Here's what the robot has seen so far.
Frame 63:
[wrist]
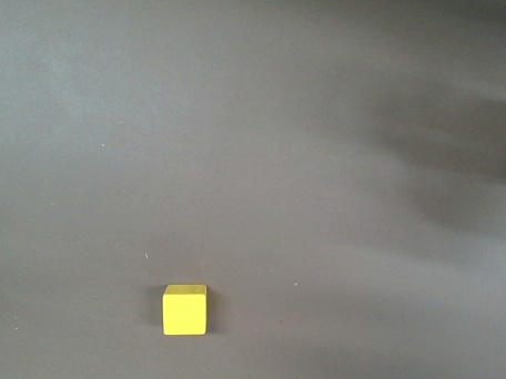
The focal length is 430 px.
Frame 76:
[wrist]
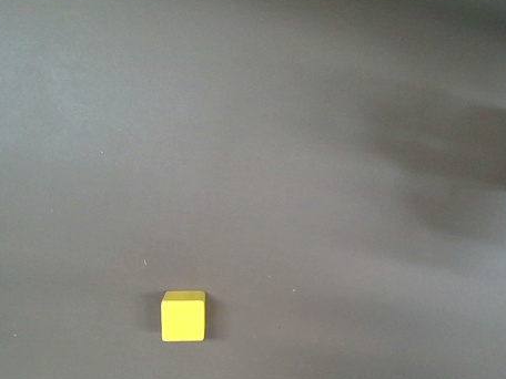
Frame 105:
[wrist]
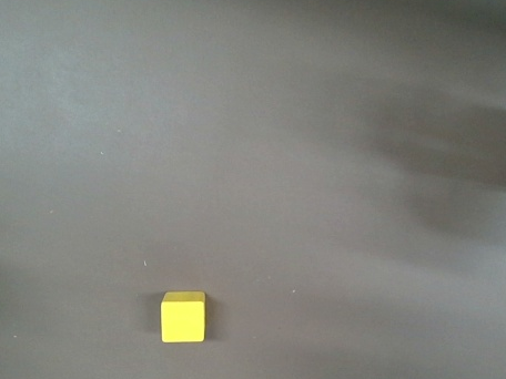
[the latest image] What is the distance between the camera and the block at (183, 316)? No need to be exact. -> 503 mm
